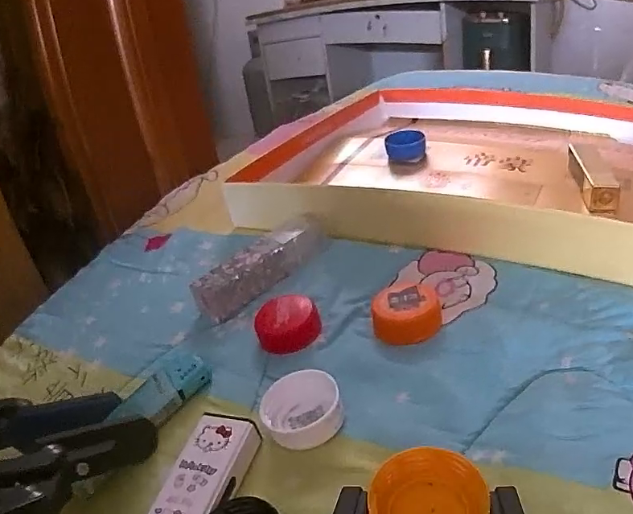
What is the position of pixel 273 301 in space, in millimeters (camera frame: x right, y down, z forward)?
(-20, 20, 234)

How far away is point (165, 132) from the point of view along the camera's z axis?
0.425 metres

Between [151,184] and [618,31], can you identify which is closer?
[151,184]

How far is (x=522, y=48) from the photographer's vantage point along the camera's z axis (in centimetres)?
163.1

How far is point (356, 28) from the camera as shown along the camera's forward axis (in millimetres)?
1819

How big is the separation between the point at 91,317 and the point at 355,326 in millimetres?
173

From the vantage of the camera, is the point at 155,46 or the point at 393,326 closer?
the point at 393,326

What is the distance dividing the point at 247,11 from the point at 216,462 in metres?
2.916

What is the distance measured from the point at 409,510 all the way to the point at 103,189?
368 mm

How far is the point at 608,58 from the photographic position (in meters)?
1.723

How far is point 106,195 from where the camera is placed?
1.282 feet

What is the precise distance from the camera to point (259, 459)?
16.8 cm

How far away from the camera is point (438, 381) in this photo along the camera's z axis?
7.08 inches

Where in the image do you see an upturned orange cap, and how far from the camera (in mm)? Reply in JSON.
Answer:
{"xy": [430, 513], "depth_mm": 100}

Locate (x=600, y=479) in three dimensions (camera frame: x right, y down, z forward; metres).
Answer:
(0.088, 0.068, 0.126)

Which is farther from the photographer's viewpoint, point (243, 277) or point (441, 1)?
point (441, 1)

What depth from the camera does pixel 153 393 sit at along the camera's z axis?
0.201m

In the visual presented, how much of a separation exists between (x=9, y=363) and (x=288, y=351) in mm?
196

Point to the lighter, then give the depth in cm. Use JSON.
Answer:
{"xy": [175, 380], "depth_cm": 20.6}
